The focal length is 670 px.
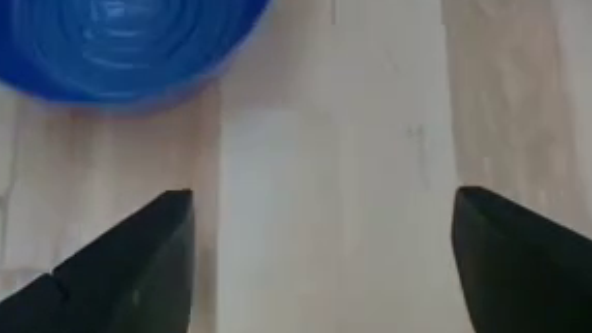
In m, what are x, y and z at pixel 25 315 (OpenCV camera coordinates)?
(-0.026, 0.014, 0.065)

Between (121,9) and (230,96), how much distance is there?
0.185ft

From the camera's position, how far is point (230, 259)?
0.789 ft

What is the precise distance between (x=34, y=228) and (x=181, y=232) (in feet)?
0.552

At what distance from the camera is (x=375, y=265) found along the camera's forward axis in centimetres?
24.2

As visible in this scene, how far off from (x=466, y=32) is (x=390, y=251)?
93 millimetres

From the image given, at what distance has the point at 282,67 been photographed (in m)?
0.259

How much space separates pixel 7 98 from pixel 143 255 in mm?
199

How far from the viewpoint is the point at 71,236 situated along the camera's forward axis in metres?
0.239

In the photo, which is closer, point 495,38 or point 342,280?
point 342,280

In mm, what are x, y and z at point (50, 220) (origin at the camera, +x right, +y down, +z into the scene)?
(-89, 19, 240)

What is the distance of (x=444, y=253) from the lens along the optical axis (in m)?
0.245

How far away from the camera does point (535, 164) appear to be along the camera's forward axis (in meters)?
0.255

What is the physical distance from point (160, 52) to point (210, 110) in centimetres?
3.0

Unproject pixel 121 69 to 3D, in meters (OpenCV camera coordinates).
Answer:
(-0.067, -0.037, 0.251)

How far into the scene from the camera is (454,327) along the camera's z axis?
0.239 m

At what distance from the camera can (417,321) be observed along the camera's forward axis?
0.783 feet

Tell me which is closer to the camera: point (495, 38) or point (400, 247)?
point (400, 247)

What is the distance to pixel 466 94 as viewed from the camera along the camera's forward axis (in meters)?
0.260

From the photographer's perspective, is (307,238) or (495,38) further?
(495,38)

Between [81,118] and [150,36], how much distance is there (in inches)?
1.61
